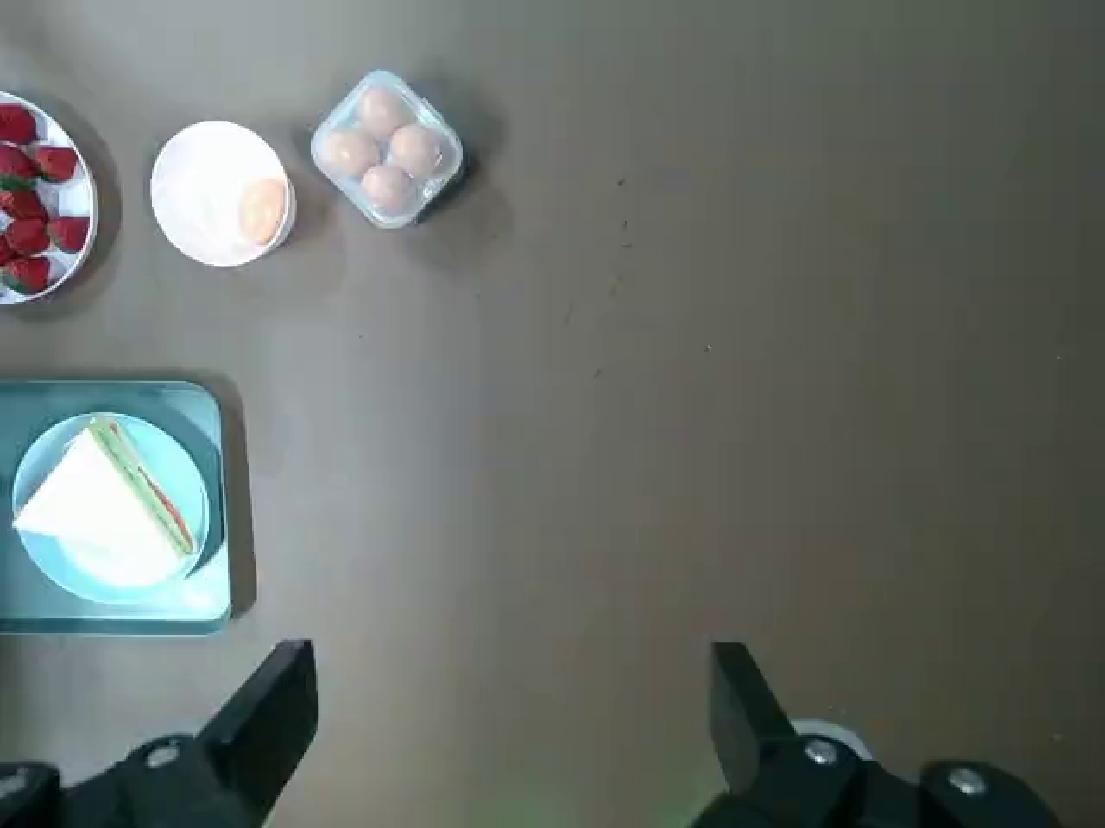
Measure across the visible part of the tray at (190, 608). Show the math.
Physical span ~ 25.2 cm
Edges: (115, 380), (115, 633)
Span in pixels = 633 - 380 = 253 px
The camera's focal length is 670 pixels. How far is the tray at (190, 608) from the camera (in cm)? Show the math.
Distance from the camera = focal length * physical span / span in pixels = 670 * 25.2 / 253 = 66.7 cm
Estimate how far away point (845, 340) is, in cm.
60.9
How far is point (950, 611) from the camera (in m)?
0.643
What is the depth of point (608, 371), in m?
0.618
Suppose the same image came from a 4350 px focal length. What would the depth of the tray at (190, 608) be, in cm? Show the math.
Distance from the camera = focal length * physical span / span in pixels = 4350 * 25.2 / 253 = 433.3 cm
